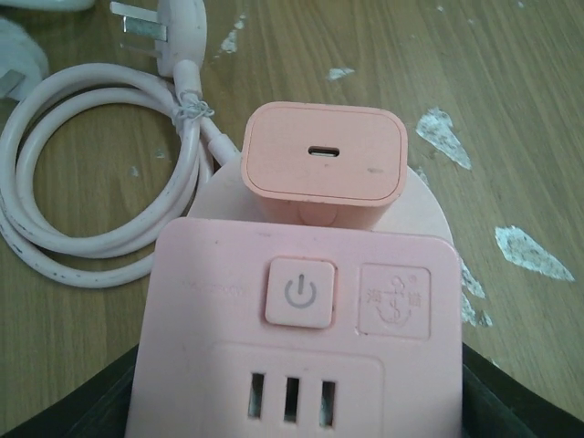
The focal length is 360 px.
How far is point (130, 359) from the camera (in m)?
0.071
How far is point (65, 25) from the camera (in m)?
0.192
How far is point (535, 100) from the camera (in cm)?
17.5
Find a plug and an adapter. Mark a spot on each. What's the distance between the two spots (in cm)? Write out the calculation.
Plug: pixel (177, 26), depth ~ 15.0 cm
Adapter: pixel (323, 164), depth ~ 9.1 cm
Gap across the image ~ 8.8 cm
Depth gap = 15.0 - 9.1 = 5.9 cm
Straight-line distance = sqrt(gap across the image**2 + depth gap**2) = sqrt(8.8**2 + 5.9**2) = 10.6 cm
